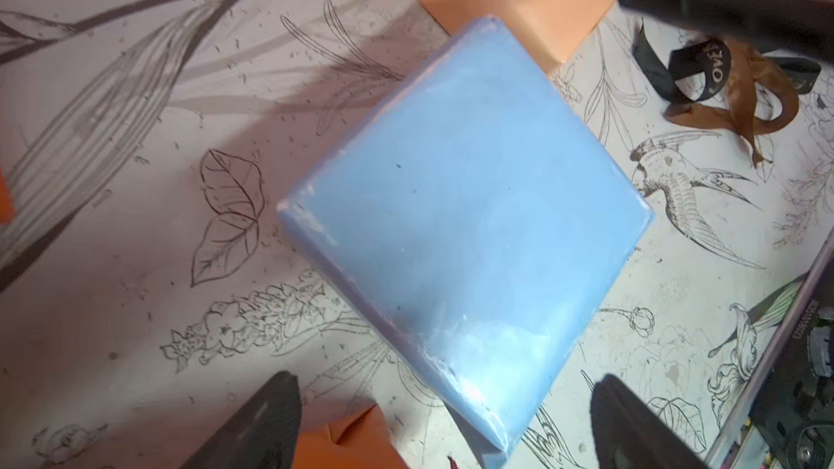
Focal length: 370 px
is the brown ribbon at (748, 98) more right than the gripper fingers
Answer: Yes.
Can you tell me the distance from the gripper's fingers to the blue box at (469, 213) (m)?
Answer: About 0.07 m.
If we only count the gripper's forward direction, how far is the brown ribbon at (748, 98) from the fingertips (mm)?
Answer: I'd say 262 mm.
